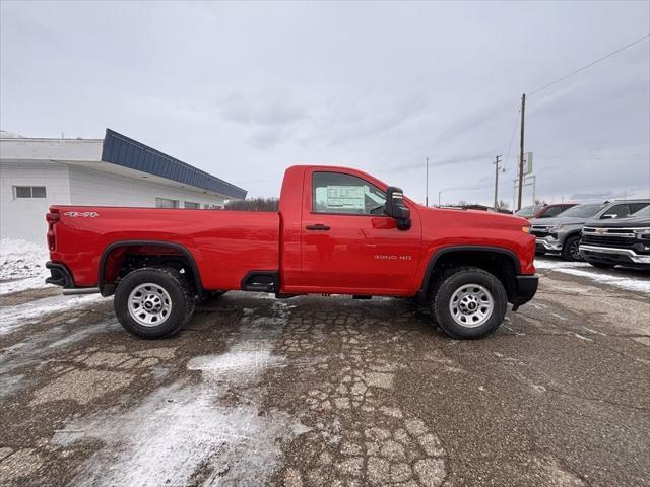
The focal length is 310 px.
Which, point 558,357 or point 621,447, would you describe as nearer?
point 621,447

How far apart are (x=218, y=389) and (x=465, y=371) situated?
7.47 feet

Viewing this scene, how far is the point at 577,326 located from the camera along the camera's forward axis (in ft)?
14.1

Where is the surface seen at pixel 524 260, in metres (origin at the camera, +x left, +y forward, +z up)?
(-2.34, 3.67, -0.20)

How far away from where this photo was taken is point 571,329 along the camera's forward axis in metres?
4.19

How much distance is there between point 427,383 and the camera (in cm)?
278

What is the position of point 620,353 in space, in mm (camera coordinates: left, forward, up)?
(-3264, 3455, -1219)

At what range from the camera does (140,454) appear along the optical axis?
1938mm

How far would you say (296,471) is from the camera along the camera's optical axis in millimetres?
1816

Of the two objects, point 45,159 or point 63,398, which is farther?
point 45,159

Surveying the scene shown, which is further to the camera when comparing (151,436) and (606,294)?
(606,294)

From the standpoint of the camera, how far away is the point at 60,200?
1016cm

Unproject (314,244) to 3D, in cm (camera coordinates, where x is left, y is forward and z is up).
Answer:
(12, 356, -1)

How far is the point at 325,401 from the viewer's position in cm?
249

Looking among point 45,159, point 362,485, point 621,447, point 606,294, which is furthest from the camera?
point 45,159

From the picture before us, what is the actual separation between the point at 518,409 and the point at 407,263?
1.68m

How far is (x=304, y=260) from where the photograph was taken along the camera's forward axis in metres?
3.60

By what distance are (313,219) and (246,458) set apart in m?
2.33

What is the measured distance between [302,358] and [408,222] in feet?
6.16

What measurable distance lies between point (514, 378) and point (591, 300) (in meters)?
4.11

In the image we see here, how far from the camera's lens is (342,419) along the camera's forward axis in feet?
7.45

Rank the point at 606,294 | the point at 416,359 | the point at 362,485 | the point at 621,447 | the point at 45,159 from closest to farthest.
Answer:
the point at 362,485 → the point at 621,447 → the point at 416,359 → the point at 606,294 → the point at 45,159

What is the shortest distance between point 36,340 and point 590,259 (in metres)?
11.5
